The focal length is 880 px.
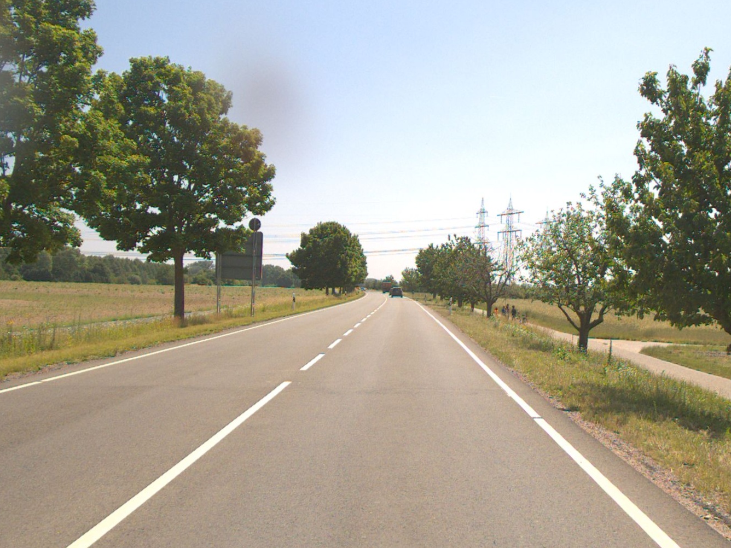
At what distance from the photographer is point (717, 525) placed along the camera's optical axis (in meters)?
5.66

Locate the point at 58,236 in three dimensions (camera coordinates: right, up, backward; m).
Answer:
(-7.54, 0.88, -22.30)

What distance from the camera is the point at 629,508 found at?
6099mm

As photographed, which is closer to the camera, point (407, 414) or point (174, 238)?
point (407, 414)

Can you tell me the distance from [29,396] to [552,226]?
18406mm

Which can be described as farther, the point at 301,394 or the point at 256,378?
the point at 256,378

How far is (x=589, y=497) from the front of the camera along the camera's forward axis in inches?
254

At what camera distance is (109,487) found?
22.5ft

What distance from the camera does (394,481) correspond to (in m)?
6.95

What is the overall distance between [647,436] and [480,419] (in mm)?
1988

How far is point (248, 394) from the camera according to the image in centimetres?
1276

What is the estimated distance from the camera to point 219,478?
282 inches

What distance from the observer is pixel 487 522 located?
5764mm

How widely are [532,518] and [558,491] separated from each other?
0.80 metres

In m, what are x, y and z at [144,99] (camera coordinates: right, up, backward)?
(-8.63, 6.51, -35.31)

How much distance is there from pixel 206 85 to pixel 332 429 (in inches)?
1125

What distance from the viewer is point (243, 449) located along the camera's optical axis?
27.6ft

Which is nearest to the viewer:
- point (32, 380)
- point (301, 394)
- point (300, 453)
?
point (300, 453)

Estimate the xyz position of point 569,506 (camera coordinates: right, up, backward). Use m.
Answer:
(1.44, -1.56, -6.13)

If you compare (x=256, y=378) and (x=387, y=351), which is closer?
(x=256, y=378)

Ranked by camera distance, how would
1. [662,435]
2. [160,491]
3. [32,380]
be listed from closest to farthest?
[160,491] < [662,435] < [32,380]

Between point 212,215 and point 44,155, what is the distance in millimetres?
14954

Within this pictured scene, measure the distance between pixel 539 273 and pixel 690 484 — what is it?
22269mm
